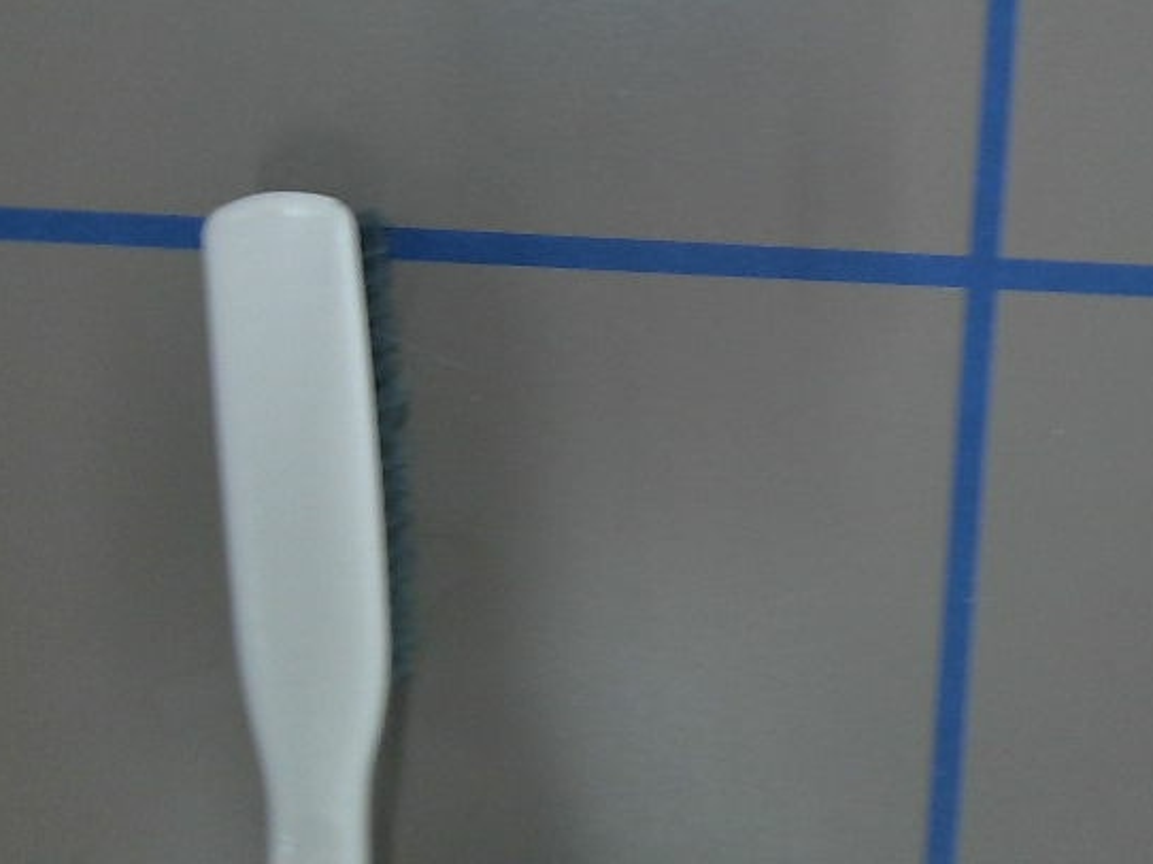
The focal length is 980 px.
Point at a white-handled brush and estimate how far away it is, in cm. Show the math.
Pixel: (296, 422)
Edges: (227, 535), (386, 522)
Span in the image = sqrt((386 - 227)^2 + (535 - 522)^2) = 160 px
Actual span ≈ 4.5 cm
Depth = focal length * actual span / span in the image = 980 * 4.5 / 160 = 27.6 cm
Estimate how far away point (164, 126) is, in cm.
30.9
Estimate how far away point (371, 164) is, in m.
0.314
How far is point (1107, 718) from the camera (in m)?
0.333
